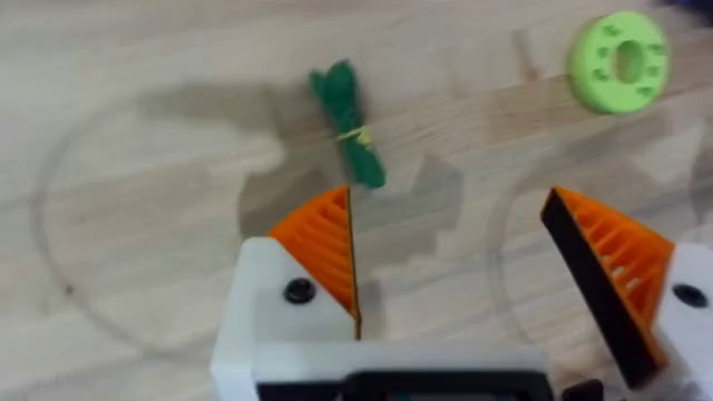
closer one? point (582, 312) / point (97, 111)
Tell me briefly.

It's point (97, 111).

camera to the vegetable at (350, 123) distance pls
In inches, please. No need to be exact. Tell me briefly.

I'd estimate 12 inches.

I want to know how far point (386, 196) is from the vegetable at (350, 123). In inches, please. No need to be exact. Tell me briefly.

Just about 3 inches.

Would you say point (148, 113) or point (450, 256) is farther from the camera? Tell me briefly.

It would be point (450, 256).

